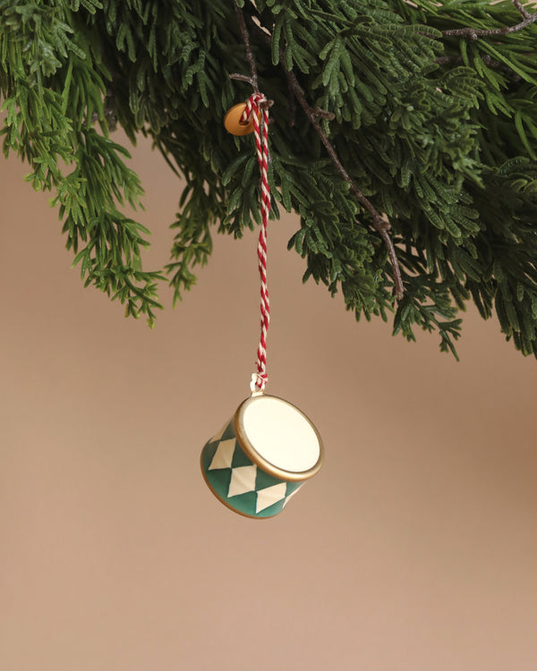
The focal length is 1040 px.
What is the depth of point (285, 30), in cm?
40.4
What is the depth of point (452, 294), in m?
0.464
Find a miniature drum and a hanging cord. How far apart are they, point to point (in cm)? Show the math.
Miniature drum: pixel (261, 456), depth ≈ 40.6 cm
Hanging cord: pixel (262, 162), depth ≈ 41.6 cm
Offset across the image ≈ 11.6 cm
Depth offset = 41.6 − 40.6 = 1.0 cm
Straight-line distance = √(offset across the image² + depth offset²) = √(11.6² + 1.0²) = 11.6 cm
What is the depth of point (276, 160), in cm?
43.0
